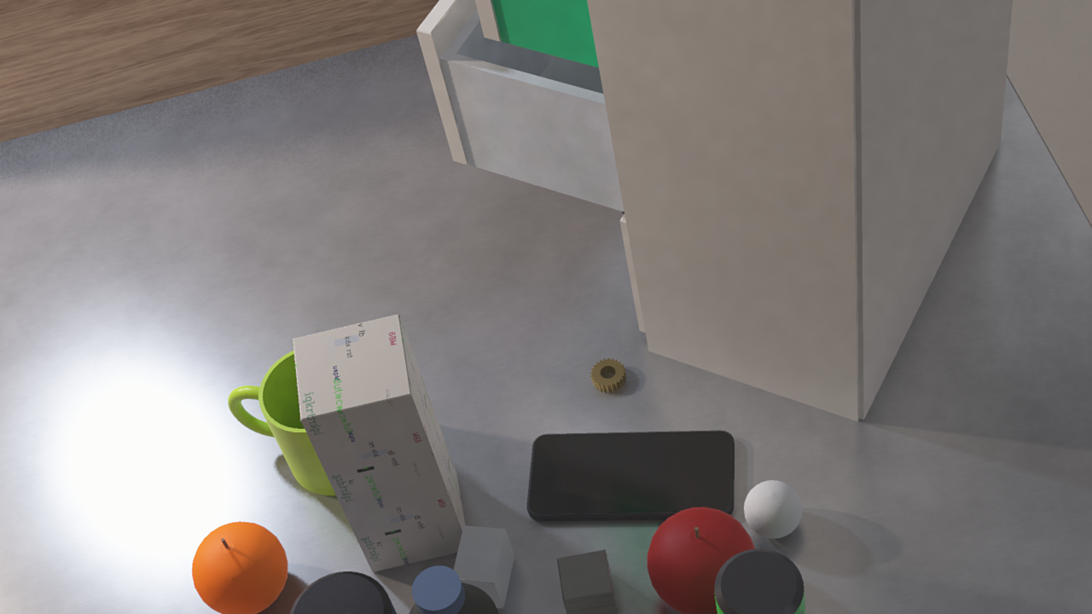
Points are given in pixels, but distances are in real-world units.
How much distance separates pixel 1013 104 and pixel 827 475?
15.26 inches

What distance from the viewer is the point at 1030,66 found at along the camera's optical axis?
2.599 m

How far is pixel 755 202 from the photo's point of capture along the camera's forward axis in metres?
1.085

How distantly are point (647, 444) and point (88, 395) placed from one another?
454 millimetres

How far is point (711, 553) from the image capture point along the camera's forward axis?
1102 mm

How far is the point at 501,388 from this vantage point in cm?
129.1

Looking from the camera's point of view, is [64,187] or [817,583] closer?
[817,583]

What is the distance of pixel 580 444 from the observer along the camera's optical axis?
1238 millimetres

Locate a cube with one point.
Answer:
(587,583)

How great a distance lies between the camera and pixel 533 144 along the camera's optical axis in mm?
1177

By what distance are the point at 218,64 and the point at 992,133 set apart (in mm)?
680

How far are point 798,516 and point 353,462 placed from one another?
0.998 ft

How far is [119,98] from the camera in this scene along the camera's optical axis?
153.6 centimetres

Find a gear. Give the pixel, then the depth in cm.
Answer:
[612,381], 126.8 cm

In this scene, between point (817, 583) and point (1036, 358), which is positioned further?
point (1036, 358)

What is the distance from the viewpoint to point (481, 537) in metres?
1.168

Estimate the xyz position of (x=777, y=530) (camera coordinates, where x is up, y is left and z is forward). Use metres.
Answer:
(-0.151, -0.157, 1.152)

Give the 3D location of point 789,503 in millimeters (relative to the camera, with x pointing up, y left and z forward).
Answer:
(-133, -165, 1151)

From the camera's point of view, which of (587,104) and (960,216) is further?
(960,216)
